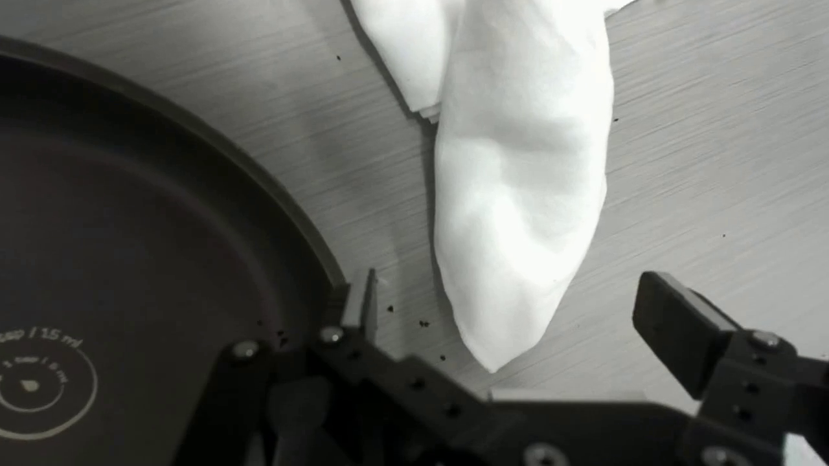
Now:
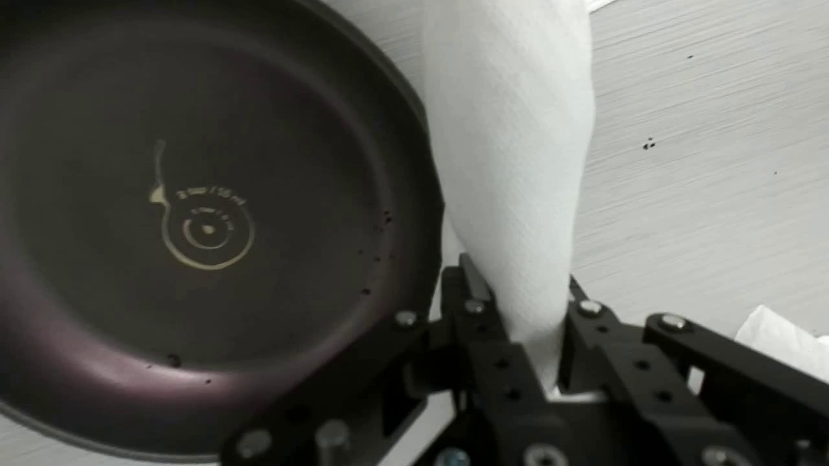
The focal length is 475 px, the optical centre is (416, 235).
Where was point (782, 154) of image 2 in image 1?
[726, 215]
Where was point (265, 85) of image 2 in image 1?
[94, 191]
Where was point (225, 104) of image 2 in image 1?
[41, 220]
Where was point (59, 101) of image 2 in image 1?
out of view
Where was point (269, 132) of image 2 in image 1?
[108, 249]
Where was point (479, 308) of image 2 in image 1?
on the gripper
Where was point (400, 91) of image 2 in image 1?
[262, 190]
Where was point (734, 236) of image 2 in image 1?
hidden
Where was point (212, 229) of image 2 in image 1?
[37, 384]
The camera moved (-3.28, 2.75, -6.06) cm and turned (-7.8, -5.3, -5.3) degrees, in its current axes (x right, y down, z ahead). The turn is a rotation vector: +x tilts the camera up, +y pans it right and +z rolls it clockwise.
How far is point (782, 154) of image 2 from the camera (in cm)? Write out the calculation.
Match in image 1: (726, 215)
Lens distortion: small
With the camera's turn undone = (726, 215) rotated by (7.8, 5.3, 5.3) degrees = (801, 179)
Disparity in y = 179 - 154 = 25 px
Pixels from centre = 179 - 235 = -56 px
Depth = (focal length * move down - pixels from centre * move ahead) / disparity = (475 * 2.75 - (-56) * (-6.06)) / 25 = (1306.25 - 339.36) / 25 = 966.89 / 25 = 38.7 cm
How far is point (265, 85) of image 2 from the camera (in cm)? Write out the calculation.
Match in image 1: (94, 191)
Lens distortion: small
With the camera's turn undone = (94, 191) rotated by (7.8, 5.3, 5.3) degrees = (155, 102)
Disparity in x = 155 - 265 = -110 px
Pixels from centre = 155 - 416 = -261 px
Depth = (focal length * move right - pixels from centre * move ahead) / disparity = (475 * (-3.28) - (-261) * (-6.06)) / (-110) = (-1558 - 1581.66) / (-110) = -3139.66 / (-110) = 28.5 cm
